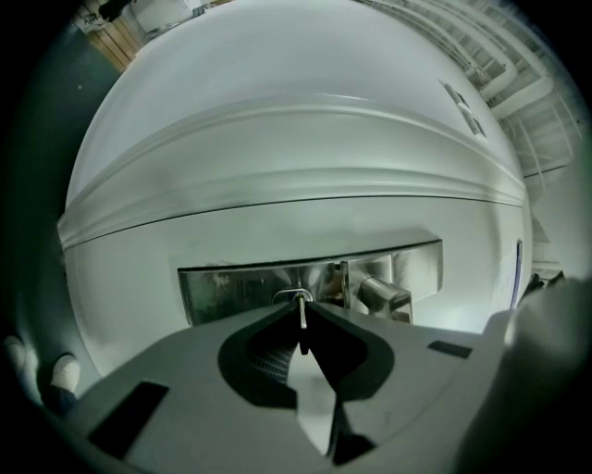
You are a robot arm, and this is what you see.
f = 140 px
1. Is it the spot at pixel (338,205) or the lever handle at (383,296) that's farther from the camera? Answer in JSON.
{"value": "spot at pixel (338,205)"}
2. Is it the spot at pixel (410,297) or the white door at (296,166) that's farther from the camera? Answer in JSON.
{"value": "white door at (296,166)"}
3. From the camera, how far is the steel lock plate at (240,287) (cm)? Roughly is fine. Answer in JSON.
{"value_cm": 13}
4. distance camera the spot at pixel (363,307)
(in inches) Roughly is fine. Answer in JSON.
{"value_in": 5}
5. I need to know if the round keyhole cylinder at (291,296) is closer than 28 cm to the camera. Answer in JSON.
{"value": true}
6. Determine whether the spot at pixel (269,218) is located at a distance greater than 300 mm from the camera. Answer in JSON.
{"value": false}
